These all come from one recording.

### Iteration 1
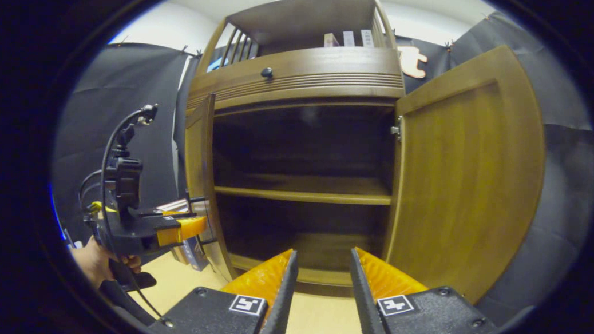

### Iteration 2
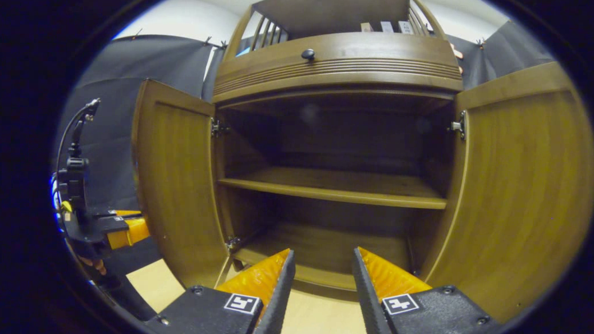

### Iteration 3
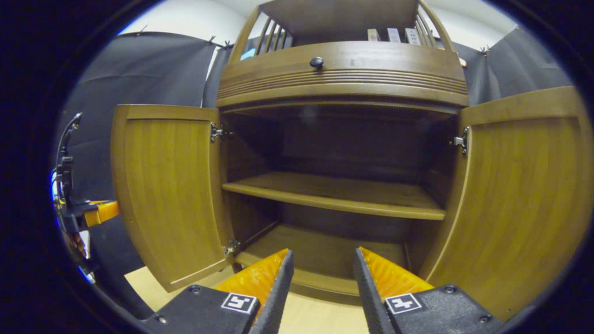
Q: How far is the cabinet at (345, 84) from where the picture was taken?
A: around 267 mm
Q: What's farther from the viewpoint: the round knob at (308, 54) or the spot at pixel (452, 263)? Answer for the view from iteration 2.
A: the round knob at (308, 54)
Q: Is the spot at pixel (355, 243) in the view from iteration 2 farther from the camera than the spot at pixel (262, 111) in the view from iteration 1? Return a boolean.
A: true
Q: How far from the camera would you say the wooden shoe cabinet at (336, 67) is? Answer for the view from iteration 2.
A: around 261 mm
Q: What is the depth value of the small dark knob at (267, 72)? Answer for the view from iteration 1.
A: around 328 mm
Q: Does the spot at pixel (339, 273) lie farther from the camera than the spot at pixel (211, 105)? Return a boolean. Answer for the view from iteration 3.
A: false
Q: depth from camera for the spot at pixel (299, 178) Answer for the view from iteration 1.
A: around 549 mm
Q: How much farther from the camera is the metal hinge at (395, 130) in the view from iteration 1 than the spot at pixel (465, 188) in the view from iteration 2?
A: 109 mm
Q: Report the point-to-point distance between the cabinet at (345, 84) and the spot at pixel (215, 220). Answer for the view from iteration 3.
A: around 444 mm
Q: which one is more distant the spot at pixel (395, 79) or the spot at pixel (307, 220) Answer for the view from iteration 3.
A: the spot at pixel (307, 220)
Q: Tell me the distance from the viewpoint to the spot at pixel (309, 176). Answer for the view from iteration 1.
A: around 579 mm
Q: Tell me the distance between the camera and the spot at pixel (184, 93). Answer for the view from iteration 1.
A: around 997 mm
